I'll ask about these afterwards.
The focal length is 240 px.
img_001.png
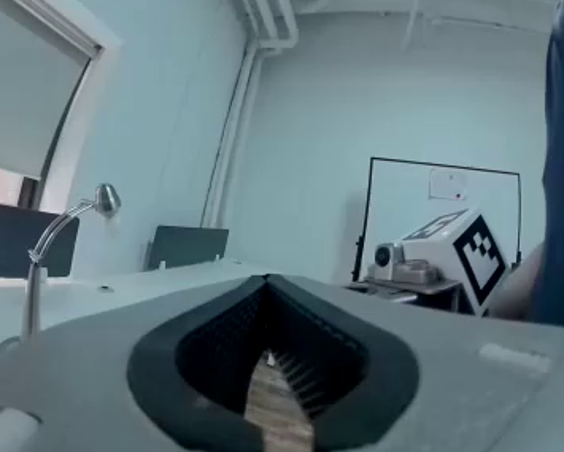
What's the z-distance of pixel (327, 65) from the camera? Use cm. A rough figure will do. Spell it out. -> one hundred eighty-nine centimetres
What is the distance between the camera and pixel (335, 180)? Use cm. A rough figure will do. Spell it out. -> one hundred ninety centimetres
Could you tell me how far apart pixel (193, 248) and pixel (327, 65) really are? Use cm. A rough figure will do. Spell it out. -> one hundred ninety-six centimetres
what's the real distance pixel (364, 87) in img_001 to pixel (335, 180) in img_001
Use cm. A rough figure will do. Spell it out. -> ninety-one centimetres
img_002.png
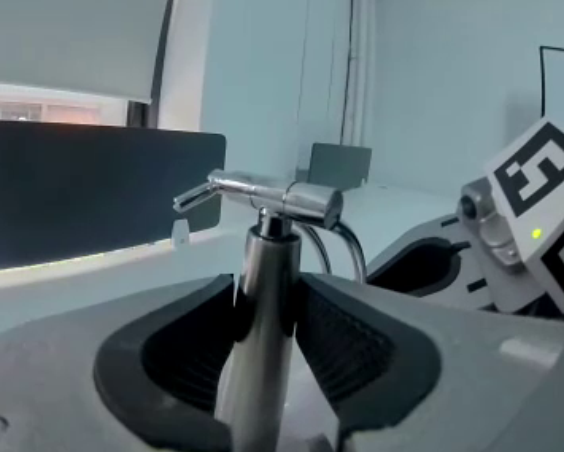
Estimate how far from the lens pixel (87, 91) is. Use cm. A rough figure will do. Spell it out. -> forty-six centimetres
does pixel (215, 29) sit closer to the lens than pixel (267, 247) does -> no
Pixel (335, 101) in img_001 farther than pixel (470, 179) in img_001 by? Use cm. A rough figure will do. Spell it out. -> forty-one centimetres
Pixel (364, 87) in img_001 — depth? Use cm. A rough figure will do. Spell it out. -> one hundred eighty-five centimetres
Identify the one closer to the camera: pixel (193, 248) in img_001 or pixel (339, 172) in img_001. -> pixel (193, 248) in img_001
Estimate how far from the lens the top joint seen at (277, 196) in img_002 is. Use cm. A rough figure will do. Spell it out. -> ten centimetres
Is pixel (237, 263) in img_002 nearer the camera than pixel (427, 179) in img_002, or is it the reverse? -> pixel (237, 263) in img_002
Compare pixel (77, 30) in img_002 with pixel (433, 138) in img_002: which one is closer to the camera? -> pixel (77, 30) in img_002
